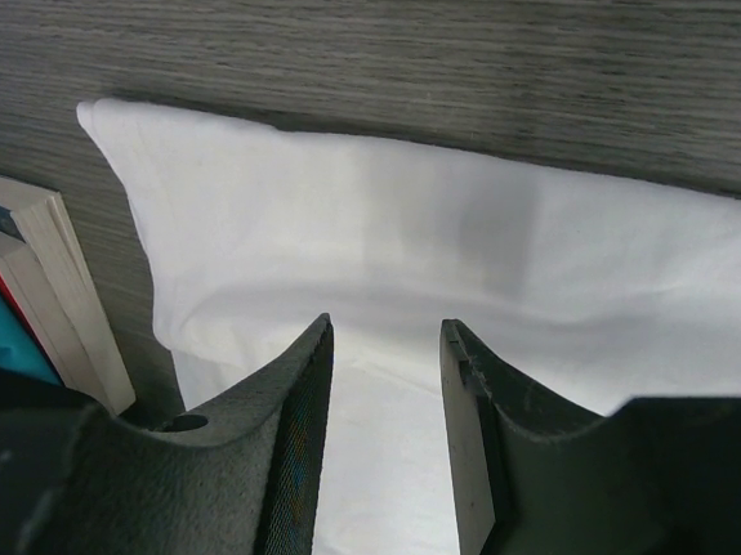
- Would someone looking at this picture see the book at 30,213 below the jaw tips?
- No.
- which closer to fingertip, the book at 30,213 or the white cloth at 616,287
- The white cloth.
